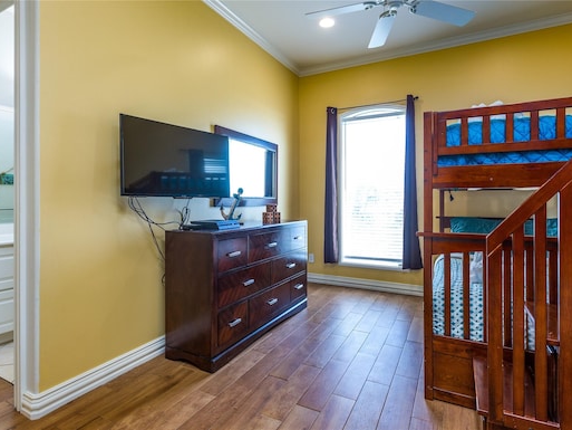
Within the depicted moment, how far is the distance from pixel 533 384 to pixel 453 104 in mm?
3021

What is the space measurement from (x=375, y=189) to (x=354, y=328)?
195 cm

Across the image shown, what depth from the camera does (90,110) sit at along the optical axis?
1.94 m

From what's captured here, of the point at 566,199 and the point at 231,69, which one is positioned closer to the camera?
the point at 566,199

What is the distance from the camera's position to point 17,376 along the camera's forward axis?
1.70 metres

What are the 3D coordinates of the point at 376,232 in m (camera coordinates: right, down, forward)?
(1.18, 0.23, 4.14)

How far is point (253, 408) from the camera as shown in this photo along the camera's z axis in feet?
5.73

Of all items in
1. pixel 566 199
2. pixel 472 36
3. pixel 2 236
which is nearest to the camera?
pixel 566 199

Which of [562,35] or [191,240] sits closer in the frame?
[191,240]

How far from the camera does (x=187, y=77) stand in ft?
8.68

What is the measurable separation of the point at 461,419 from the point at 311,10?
3398 mm

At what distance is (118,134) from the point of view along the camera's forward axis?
209 cm

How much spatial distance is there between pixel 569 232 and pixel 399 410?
3.93 ft

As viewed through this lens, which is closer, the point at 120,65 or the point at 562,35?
the point at 120,65

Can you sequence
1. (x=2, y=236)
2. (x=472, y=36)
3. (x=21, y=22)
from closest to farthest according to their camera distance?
(x=21, y=22), (x=2, y=236), (x=472, y=36)

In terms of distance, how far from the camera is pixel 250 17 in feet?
10.4

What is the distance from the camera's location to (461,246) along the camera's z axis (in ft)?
5.89

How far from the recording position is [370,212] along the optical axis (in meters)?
4.17

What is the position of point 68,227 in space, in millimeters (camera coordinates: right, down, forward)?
(-1238, 70, 1835)

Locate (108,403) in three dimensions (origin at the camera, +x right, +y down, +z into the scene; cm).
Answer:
(-98, 105, 179)

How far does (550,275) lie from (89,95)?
2.91 m

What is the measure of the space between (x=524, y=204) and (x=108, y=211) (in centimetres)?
223

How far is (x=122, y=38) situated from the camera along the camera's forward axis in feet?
7.01
